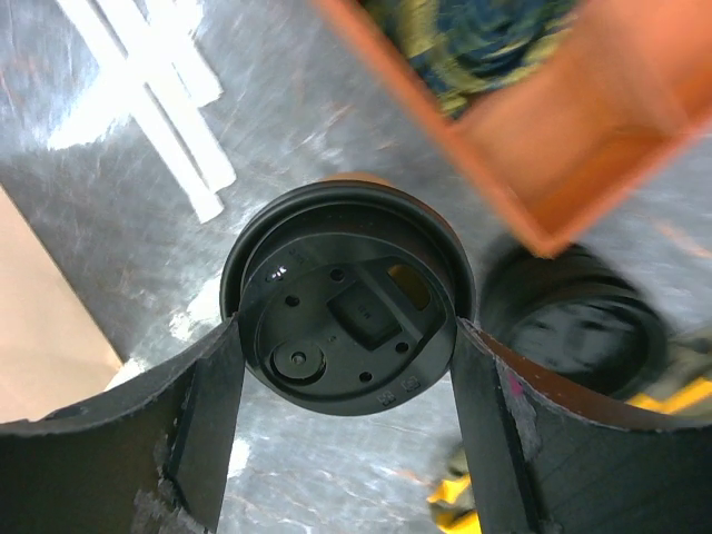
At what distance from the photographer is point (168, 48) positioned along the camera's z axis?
0.759ft

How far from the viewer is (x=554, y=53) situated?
0.792ft

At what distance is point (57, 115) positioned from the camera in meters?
0.242

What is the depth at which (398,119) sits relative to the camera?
25.3 cm

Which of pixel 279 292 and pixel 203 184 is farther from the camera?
pixel 203 184

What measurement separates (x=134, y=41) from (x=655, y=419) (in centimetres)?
27.2

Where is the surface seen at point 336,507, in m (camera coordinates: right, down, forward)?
(-0.015, 0.206, 0.371)

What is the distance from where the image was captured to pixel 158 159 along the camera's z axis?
25.4cm

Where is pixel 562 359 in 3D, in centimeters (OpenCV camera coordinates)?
(11.9, 5.2, 24.7)

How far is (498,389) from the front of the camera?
9.7cm

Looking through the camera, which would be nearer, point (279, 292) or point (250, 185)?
point (279, 292)

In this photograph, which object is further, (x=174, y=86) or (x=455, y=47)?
(x=174, y=86)

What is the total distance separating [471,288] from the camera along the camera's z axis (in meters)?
0.145

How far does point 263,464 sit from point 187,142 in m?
0.251

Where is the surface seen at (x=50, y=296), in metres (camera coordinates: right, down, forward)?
(-0.186, 0.017, 0.264)

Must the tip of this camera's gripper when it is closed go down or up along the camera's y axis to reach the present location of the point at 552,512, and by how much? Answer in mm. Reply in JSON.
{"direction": "down", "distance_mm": 20}

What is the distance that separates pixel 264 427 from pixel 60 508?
293 millimetres

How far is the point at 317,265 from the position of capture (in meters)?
0.131

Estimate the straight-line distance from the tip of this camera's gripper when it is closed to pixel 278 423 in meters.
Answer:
0.216

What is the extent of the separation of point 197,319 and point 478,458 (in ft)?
0.756

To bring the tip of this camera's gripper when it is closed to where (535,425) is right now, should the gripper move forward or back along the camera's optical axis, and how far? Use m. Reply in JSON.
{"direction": "back", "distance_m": 0.071}

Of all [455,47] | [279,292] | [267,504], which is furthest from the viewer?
[267,504]

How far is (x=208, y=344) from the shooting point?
0.117m

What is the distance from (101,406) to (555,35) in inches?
8.29

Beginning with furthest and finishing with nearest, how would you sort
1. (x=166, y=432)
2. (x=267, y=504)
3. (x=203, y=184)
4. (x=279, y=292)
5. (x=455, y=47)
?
(x=267, y=504) > (x=203, y=184) > (x=455, y=47) > (x=279, y=292) > (x=166, y=432)

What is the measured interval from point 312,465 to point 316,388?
23.3 centimetres

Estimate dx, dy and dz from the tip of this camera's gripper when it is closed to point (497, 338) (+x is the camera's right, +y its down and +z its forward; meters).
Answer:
(0.083, 0.019, 0.096)
